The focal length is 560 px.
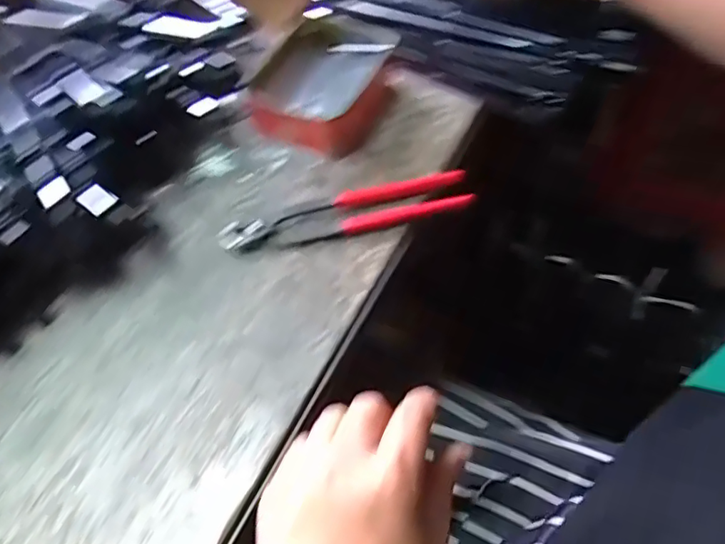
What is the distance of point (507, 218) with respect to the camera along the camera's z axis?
1079 millimetres

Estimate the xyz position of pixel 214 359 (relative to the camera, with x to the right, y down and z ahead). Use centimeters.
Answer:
(-10.7, 6.3, 39.7)

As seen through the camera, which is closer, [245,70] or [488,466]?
[488,466]

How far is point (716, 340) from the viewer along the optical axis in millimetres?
1026

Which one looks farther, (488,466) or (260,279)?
(488,466)

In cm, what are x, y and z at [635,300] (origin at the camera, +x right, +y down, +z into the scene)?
(50.3, 5.2, 105.1)

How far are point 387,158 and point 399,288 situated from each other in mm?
595

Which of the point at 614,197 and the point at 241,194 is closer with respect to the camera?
the point at 241,194

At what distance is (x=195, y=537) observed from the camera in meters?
0.34

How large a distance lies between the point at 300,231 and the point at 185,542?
0.23 metres

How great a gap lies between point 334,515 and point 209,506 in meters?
0.17

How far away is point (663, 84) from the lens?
517 millimetres

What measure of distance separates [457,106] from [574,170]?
0.29 metres

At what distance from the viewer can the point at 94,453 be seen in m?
0.36

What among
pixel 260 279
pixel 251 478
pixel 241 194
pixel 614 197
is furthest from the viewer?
pixel 614 197

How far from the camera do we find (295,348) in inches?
15.78

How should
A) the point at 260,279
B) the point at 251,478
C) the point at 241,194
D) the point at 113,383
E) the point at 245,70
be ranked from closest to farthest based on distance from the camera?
the point at 251,478 → the point at 113,383 → the point at 260,279 → the point at 241,194 → the point at 245,70

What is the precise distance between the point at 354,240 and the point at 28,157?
0.801ft

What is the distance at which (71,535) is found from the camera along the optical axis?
1.122 ft

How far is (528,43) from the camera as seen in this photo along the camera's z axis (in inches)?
19.99

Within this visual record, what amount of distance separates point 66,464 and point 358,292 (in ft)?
0.77

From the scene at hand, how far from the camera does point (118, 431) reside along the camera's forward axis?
1.218ft

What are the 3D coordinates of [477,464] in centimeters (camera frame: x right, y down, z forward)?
(9.9, 16.6, 48.7)
